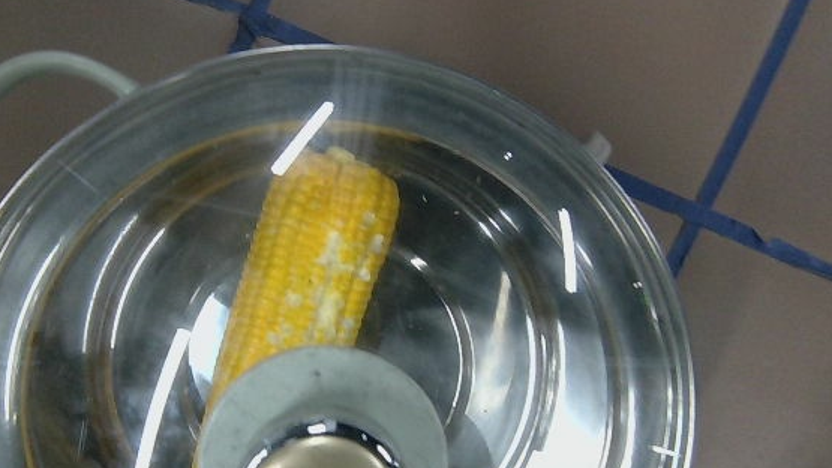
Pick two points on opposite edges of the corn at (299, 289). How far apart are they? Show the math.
Actual size ≈ 5.1 cm
Endpoints: (243, 272), (365, 310)
Size in the image = √((365 - 243)² + (310 - 272)²) = 128 px
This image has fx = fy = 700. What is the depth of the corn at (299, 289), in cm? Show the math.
Distance from the camera = focal length × actual size / size in the image = 700 × 5.1 / 128 = 27.9 cm
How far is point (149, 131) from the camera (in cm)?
24.9
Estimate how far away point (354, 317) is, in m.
0.28
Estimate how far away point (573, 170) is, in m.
0.25
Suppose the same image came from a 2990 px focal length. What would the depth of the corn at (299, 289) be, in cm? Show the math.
Distance from the camera = focal length × actual size / size in the image = 2990 × 5.1 / 128 = 119.1 cm
